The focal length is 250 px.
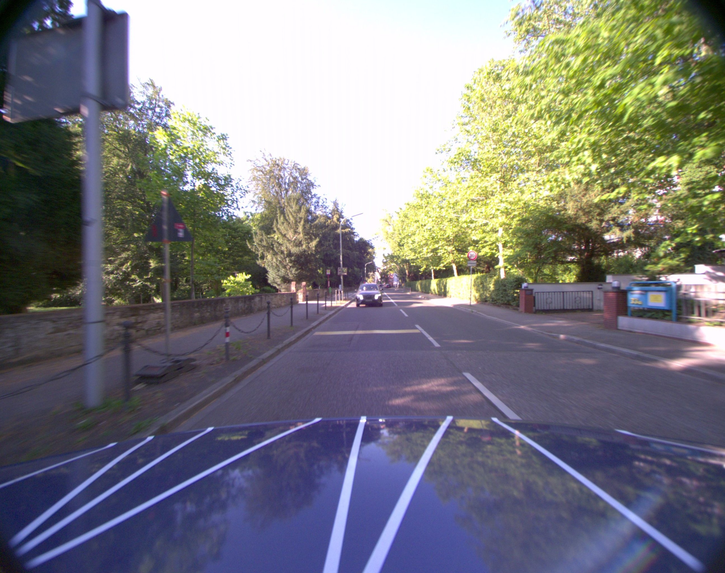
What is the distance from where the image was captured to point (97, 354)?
562cm

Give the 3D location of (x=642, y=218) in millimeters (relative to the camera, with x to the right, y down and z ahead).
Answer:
(14880, -3788, 13575)

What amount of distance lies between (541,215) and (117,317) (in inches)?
641

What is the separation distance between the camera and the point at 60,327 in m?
5.01

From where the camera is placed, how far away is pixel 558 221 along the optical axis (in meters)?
12.5

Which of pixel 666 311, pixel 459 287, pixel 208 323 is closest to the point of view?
pixel 666 311

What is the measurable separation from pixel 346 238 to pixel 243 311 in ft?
111

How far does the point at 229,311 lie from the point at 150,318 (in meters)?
3.74

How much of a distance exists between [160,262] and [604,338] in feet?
33.9

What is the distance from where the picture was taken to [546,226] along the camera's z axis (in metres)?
12.5

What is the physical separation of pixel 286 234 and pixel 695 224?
80.7ft

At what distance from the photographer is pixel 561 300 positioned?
12.5 metres

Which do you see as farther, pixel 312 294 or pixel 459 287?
pixel 312 294

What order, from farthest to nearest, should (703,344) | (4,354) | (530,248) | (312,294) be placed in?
(312,294) → (530,248) → (703,344) → (4,354)

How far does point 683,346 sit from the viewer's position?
5.87 metres

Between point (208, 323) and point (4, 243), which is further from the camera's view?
point (208, 323)

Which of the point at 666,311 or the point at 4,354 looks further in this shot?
the point at 666,311

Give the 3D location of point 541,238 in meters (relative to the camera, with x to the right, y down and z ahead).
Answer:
(8.90, -2.55, 12.77)

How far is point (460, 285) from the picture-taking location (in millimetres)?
21279

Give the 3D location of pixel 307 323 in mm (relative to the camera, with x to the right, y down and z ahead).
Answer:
(-2315, 1417, 10436)

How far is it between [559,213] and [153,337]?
1796 centimetres

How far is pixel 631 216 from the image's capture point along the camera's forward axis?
12.5 m

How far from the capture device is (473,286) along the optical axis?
1856cm
